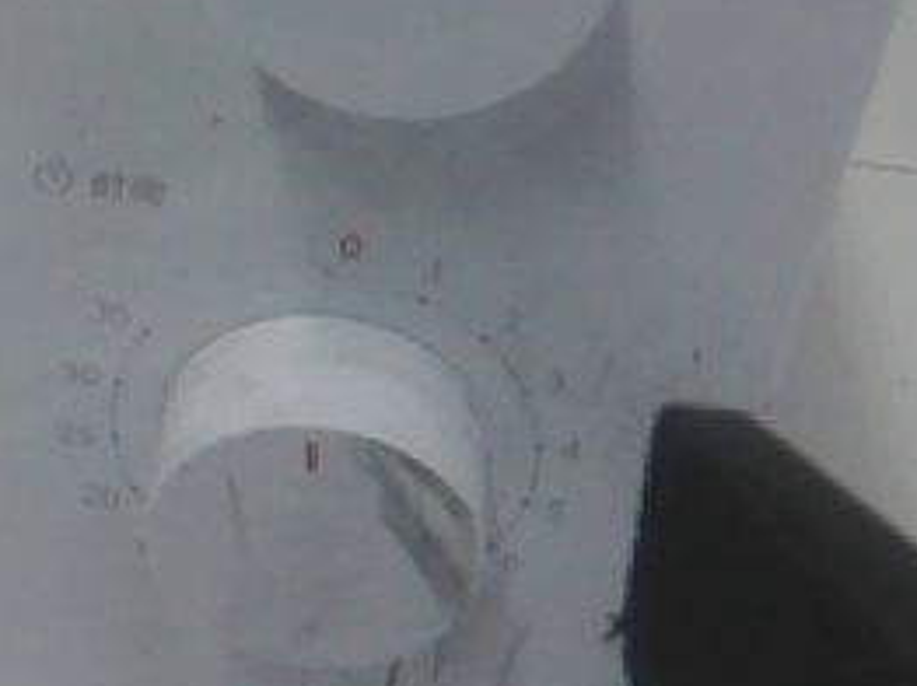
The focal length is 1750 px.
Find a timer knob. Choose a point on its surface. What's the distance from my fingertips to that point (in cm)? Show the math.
Where the fingertips would meet: at (220, 541), depth: about 12.0 cm
Timer knob: at (323, 484), depth: about 18.2 cm
Ahead = object depth - fingertip depth = 18.2 - 12.0 = 6.2 cm
Right of the fingertips: about 1.1 cm
Down from the fingertips: about 1.0 cm
Distance = sqrt(ahead^2 + right^2 + down^2) = sqrt(6.2^2 + 1.1^2 + 1.0^2) = 6.4 cm
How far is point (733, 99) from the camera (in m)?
0.17
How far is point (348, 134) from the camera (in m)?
0.18
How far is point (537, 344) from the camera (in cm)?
19.0
